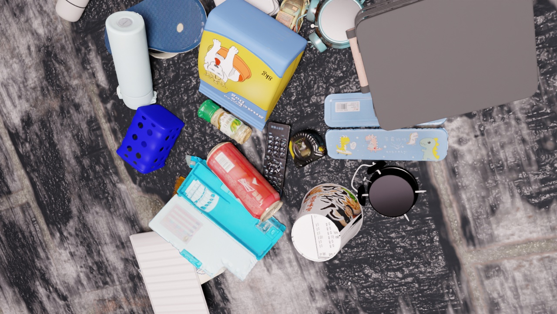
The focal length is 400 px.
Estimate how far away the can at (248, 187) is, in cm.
77.9
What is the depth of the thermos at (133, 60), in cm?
77.4
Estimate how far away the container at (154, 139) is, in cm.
83.9
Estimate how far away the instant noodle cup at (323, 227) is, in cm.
72.5
